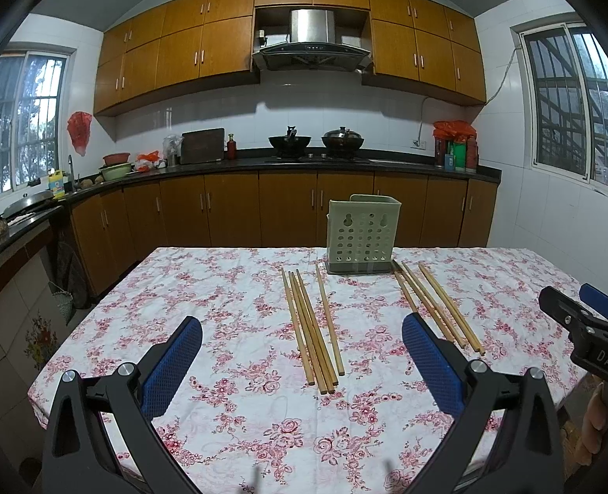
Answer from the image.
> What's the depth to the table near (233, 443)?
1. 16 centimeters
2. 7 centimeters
1. 16 centimeters
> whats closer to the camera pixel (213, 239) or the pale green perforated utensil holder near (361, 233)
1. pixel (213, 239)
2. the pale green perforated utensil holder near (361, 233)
2. the pale green perforated utensil holder near (361, 233)
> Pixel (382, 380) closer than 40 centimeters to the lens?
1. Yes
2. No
1. Yes
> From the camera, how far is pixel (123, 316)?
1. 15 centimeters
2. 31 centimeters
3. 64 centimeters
2. 31 centimeters
